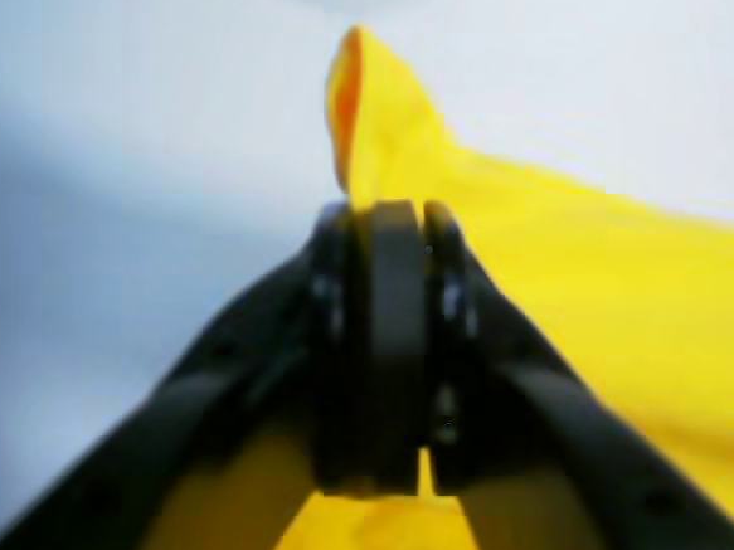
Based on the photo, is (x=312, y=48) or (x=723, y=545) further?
(x=312, y=48)

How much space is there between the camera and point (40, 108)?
257 millimetres

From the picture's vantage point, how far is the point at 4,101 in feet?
0.844

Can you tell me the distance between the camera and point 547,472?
2.76 inches

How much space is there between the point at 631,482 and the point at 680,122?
0.234 metres

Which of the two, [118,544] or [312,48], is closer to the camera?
[118,544]

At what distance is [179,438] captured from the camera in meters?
0.069

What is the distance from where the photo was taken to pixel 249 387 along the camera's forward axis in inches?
3.11

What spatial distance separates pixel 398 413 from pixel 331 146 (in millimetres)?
172

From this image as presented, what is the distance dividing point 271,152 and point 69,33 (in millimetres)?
95

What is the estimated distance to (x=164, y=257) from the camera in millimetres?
241

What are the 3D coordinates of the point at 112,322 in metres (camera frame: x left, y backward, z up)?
(0.086, -0.235, -0.016)

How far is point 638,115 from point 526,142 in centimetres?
4.7

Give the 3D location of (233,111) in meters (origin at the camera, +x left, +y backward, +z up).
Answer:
(0.050, -0.258, 0.062)

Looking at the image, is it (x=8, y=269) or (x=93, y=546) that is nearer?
(x=93, y=546)

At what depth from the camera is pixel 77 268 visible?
0.240 m

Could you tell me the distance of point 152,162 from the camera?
25.1cm

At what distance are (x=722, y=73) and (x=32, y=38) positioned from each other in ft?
0.896

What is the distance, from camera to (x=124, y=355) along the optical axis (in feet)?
0.759

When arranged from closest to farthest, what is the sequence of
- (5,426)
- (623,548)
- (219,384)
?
(623,548), (219,384), (5,426)

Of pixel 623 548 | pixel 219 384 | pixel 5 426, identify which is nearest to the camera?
pixel 623 548

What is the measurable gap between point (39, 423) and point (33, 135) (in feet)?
0.346

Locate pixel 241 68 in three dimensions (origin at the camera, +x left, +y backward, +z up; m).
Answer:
(0.049, -0.263, 0.080)
